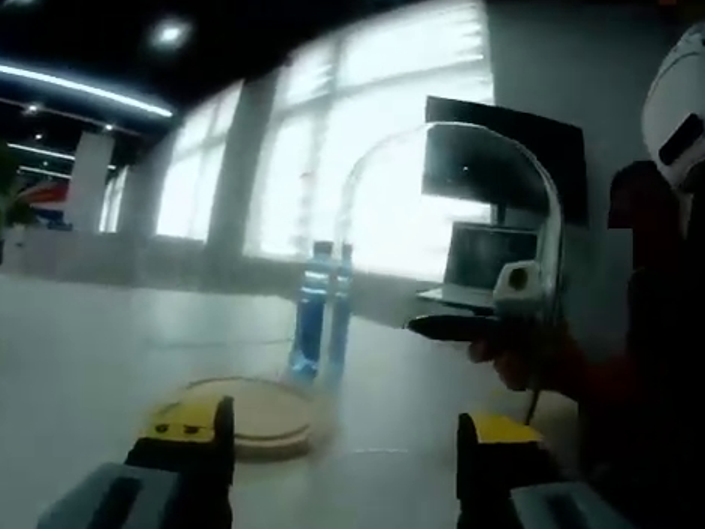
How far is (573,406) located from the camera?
0.388 meters

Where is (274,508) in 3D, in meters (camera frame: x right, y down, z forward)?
(-0.055, 0.169, 0.170)

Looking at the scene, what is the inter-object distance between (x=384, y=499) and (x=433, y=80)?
1.814 meters

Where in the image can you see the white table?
(44, 373)

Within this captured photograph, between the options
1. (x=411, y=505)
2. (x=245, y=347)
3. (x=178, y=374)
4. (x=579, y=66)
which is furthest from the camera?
(x=579, y=66)

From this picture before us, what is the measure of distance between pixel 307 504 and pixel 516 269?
0.314 metres

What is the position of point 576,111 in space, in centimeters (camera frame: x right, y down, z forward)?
(98.1, -68.3, 103.2)

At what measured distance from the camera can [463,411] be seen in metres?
0.395

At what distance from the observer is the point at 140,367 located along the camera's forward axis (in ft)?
1.222

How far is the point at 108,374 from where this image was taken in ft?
1.030

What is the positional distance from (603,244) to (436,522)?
4.064 feet

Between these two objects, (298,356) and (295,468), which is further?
(298,356)

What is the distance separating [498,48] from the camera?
4.136 feet

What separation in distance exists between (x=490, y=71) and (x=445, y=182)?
0.844m

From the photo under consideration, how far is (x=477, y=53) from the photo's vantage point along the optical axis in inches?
52.72

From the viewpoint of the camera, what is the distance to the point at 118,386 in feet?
0.955

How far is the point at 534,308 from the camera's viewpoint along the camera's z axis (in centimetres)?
29.9

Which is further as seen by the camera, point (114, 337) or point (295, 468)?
point (114, 337)

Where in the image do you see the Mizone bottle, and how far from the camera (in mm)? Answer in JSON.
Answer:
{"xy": [319, 314], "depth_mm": 492}
